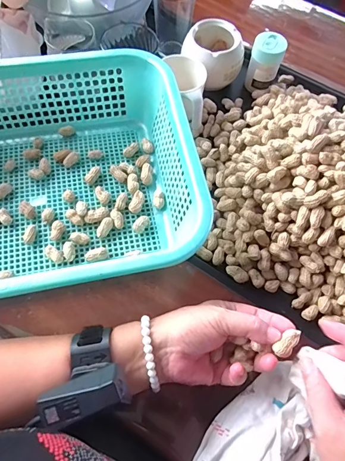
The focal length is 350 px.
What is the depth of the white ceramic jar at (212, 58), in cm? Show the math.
Edge pixels: (212, 18), (212, 91)
True size ≈ 11.7 cm
Size in pixels = 91 − 18 = 73 px
Distance = focal length × true size ÷ size in pixels = 350 × 11.7 ÷ 73 = 56.1 cm
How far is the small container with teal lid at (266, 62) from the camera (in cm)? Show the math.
Edge pixels: (271, 31), (251, 92)
True size ≈ 10.3 cm
Size in pixels = √((271 − 251)² + (92 − 31)²) = 64 px
Distance = focal length × true size ÷ size in pixels = 350 × 10.3 ÷ 64 = 56.3 cm
